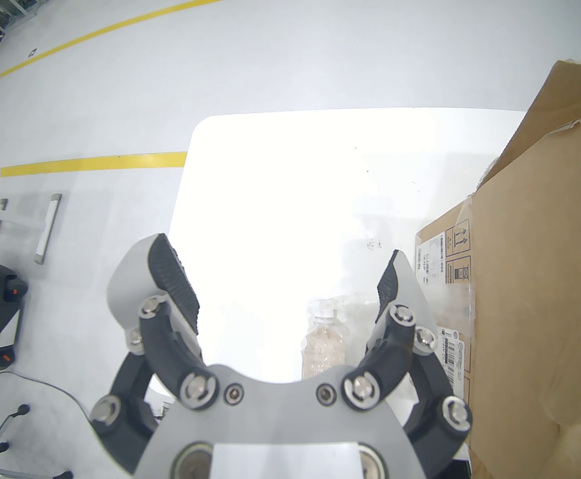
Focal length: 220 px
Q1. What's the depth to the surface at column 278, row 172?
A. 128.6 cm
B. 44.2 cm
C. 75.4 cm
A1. B.

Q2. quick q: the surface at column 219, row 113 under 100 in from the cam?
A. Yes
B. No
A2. A.

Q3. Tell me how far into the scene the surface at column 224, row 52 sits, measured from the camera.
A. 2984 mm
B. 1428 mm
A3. B.

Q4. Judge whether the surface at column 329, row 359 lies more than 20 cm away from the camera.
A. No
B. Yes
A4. B.

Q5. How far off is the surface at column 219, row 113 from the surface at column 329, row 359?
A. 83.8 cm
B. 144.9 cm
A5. B.

